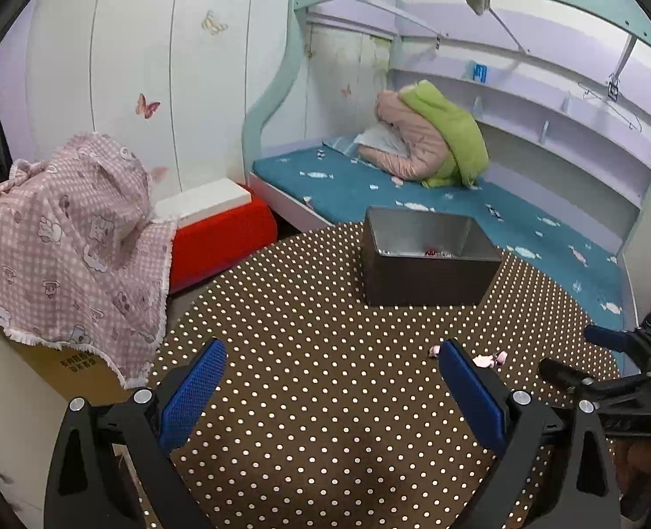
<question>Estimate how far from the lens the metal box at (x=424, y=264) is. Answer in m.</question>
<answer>About 0.240 m from the camera.</answer>
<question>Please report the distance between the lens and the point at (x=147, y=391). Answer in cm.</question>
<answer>That's 6.4 cm.</answer>
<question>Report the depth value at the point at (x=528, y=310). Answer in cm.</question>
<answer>Roughly 26.9 cm.</answer>
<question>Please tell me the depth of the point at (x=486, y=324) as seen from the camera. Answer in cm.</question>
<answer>Roughly 25.6 cm.</answer>
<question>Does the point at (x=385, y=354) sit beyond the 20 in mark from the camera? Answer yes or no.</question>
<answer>no</answer>
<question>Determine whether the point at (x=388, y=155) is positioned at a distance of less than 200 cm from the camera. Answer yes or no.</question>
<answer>yes</answer>
